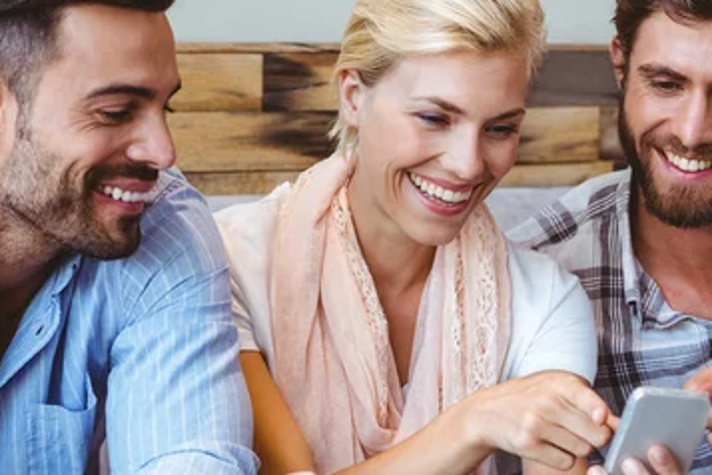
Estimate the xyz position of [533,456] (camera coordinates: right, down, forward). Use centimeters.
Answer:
(18, 22, 160)

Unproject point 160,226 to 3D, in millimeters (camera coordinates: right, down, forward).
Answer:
(-219, -12, 1797)

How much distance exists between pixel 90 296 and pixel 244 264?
0.28 meters

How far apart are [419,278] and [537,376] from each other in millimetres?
544

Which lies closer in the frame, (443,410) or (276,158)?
(443,410)

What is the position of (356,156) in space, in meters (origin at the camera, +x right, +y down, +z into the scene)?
(0.00, -0.11, 2.10)

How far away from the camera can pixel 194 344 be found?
5.64ft

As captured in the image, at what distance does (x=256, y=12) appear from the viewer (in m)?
2.61

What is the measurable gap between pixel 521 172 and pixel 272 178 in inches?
17.4

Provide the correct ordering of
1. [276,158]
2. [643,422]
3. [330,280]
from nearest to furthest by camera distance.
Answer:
[643,422]
[330,280]
[276,158]

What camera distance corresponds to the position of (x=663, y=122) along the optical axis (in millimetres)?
2126

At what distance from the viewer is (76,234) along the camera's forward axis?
171 centimetres

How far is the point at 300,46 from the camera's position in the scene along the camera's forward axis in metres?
2.60

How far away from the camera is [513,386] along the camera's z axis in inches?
64.1

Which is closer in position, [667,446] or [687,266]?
[667,446]

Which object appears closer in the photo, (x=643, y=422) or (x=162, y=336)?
(x=643, y=422)

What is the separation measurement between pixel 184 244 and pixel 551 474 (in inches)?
19.7

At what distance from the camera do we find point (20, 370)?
1.74 meters

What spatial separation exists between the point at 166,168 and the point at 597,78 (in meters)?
1.22

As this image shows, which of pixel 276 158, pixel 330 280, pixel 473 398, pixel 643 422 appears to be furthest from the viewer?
pixel 276 158

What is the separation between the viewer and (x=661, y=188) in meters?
2.14

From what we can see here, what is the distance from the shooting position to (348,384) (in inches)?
78.9

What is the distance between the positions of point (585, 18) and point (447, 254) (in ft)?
2.90
